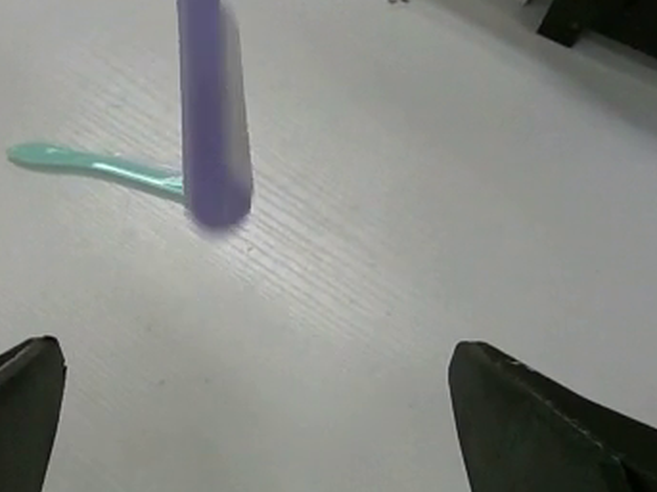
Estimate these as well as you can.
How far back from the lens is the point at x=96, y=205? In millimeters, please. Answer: 360
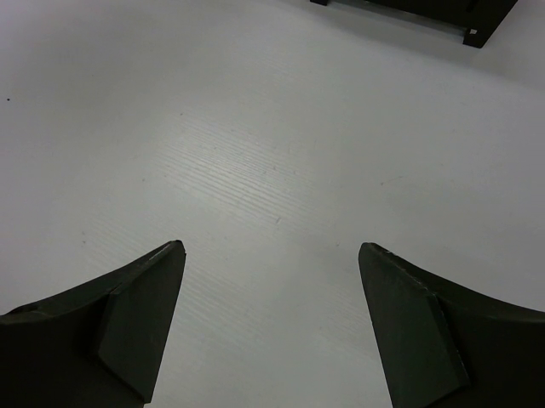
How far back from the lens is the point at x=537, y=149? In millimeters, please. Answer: 303
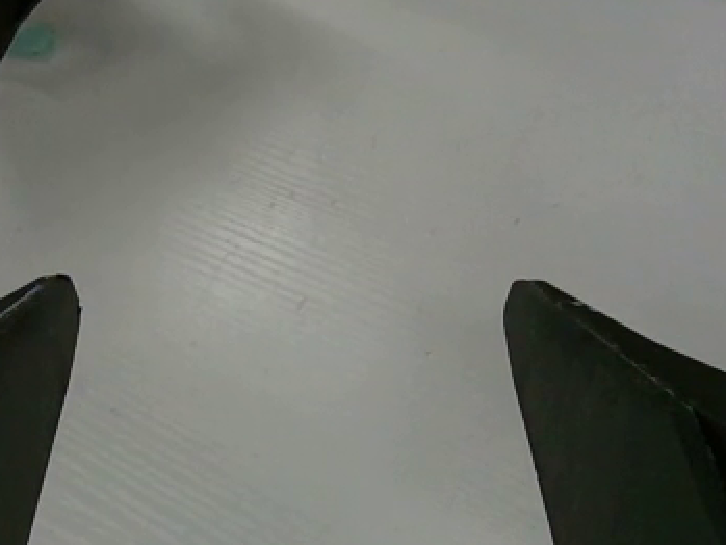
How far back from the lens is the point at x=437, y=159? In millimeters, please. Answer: 364
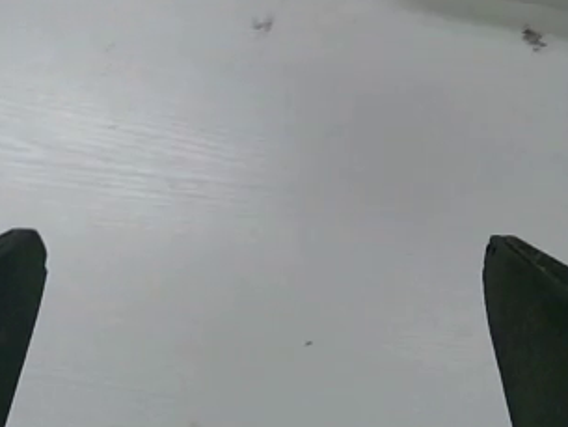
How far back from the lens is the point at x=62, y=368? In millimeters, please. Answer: 428
